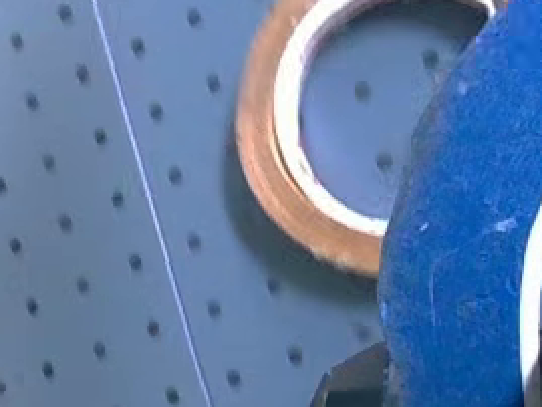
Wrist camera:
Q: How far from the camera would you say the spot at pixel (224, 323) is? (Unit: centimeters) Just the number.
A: 25.4
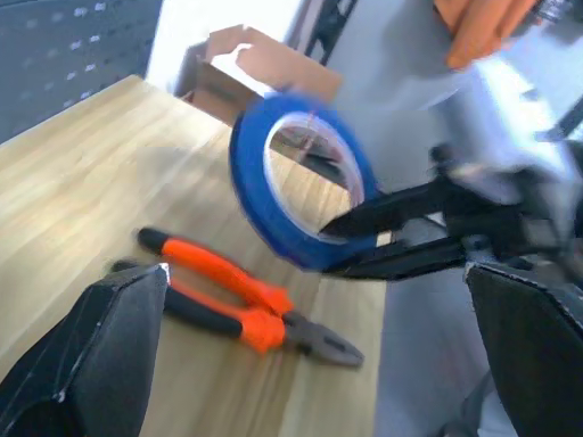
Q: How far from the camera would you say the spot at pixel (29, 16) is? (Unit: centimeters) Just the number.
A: 30.0
